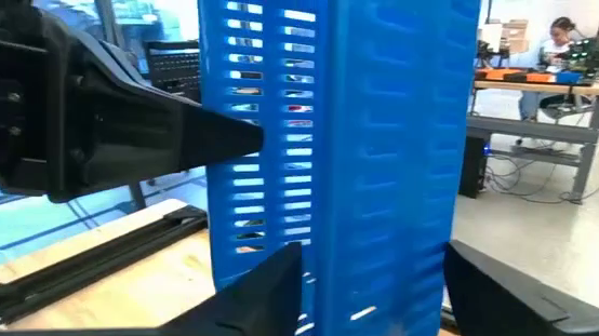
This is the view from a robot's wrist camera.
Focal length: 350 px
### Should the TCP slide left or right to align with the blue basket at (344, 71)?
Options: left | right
left

